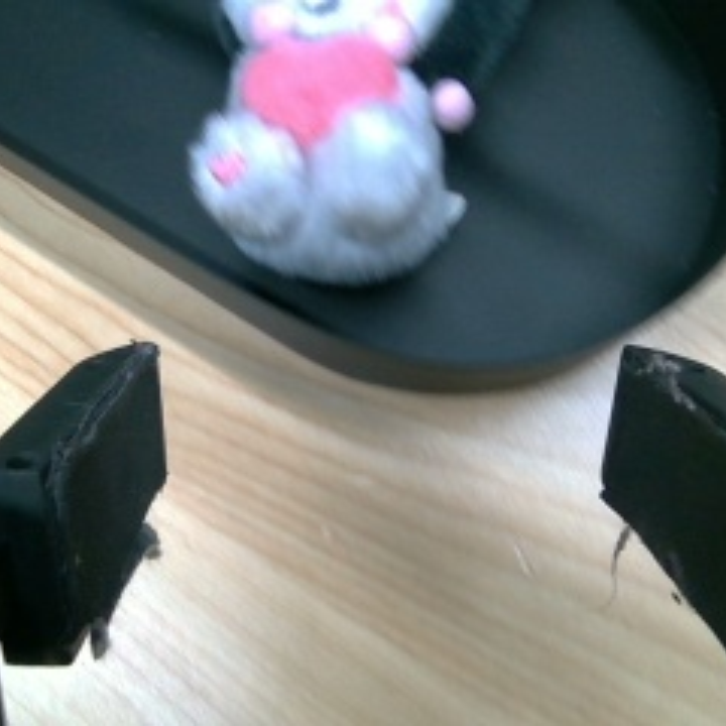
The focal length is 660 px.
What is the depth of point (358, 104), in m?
0.127
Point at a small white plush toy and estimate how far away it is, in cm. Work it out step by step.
Location: (316, 158)
Endpoints: (198, 142), (440, 142)
Span in pixels = 440 − 198 = 242 px
True span ≈ 4.9 cm
Distance = focal length × true span / span in pixels = 660 × 4.9 / 242 = 13.4 cm
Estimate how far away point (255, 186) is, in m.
0.131
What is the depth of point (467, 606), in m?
0.152
